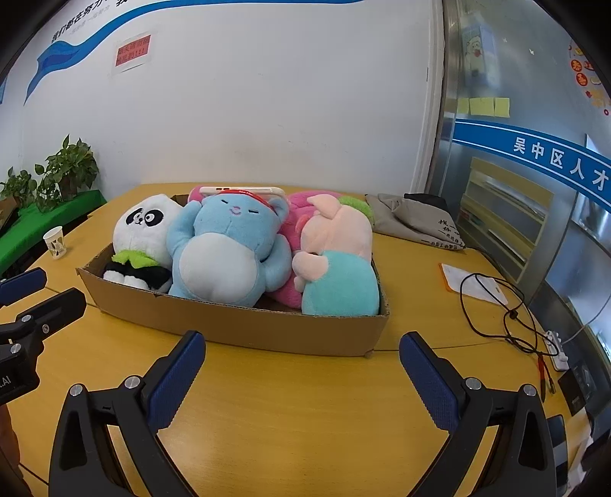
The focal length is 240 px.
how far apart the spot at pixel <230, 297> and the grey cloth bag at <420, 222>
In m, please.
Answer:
0.584 meters
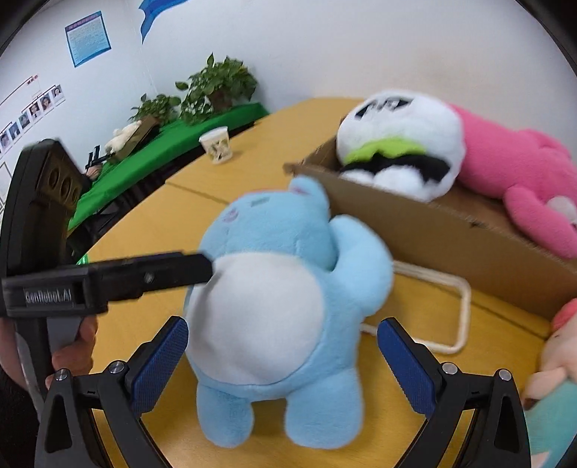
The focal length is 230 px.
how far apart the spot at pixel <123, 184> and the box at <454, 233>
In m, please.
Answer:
1.037 meters
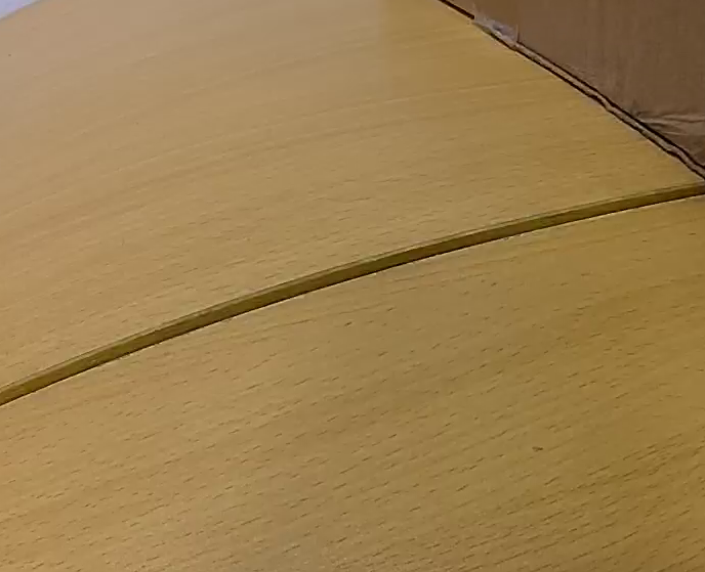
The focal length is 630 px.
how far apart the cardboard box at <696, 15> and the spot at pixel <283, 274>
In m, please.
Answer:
0.143 meters
